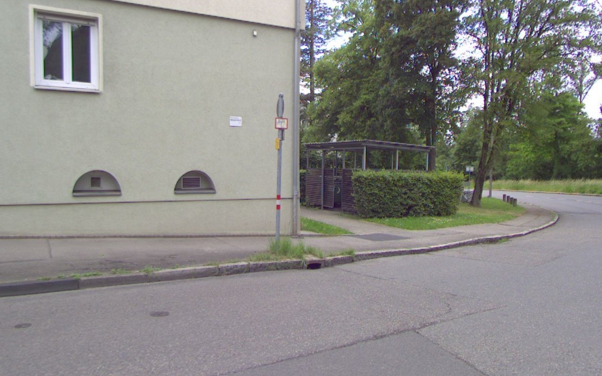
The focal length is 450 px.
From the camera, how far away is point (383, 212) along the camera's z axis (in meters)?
17.6

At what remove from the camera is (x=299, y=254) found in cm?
850

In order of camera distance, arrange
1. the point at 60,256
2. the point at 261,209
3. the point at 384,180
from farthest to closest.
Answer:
the point at 384,180 > the point at 261,209 > the point at 60,256

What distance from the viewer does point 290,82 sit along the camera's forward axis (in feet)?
35.0

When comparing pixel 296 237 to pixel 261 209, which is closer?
pixel 296 237

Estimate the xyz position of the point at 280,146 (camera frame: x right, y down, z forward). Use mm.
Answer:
(-496, -960, 10813)

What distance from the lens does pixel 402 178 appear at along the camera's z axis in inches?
677

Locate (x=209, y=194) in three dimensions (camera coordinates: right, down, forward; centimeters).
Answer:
(-206, 14, 1000)

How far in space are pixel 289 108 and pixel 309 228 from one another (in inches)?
116

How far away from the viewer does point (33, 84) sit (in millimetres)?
8204

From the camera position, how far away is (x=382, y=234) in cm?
1174

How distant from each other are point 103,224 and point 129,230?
0.51 m

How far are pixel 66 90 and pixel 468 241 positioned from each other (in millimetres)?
9898

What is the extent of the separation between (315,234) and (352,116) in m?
22.1

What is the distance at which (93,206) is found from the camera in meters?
8.91

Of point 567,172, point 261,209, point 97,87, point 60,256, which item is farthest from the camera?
point 567,172

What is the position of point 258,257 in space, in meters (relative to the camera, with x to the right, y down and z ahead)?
(-0.76, 1.18, 7.95)

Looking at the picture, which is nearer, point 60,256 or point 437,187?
point 60,256

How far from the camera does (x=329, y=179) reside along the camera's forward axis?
19.9 meters

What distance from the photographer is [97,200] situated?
29.2 ft

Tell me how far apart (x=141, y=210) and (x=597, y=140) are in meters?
62.0

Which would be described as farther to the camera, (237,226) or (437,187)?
(437,187)

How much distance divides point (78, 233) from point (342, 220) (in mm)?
8251
